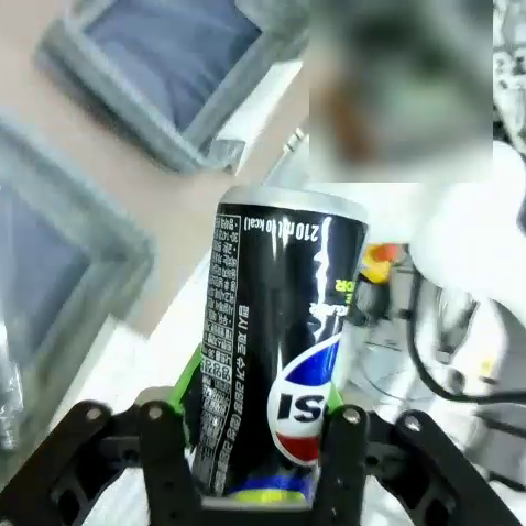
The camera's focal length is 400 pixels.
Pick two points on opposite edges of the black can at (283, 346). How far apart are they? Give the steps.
True span ≈ 4.0 cm
Opposite edges: (203, 335), (336, 354)
Span in the image = √((336 - 203)² + (354 - 335)²) = 134 px
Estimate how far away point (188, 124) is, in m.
0.441
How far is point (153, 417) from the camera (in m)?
0.103
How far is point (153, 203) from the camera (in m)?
0.436
